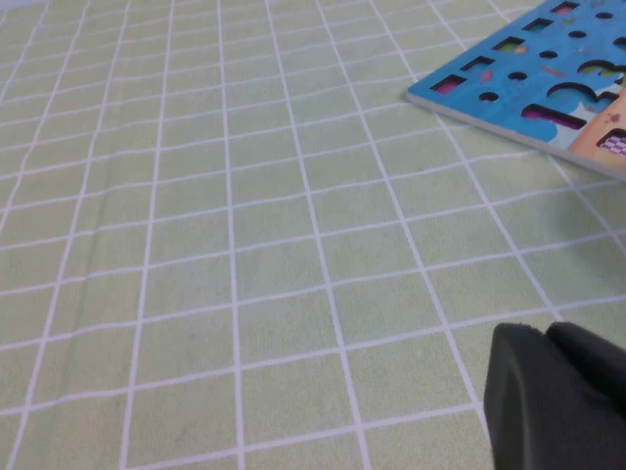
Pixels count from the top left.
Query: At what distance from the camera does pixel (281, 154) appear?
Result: Somewhere near 18.5 in.
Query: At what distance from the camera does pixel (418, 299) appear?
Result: Somewhere near 13.2 in.
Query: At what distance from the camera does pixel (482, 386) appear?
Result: Somewhere near 11.3 in.
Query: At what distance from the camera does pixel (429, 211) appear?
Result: Somewhere near 15.4 in.
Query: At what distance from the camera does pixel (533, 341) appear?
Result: Somewhere near 4.0 in.
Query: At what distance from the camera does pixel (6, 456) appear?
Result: Somewhere near 11.8 in.
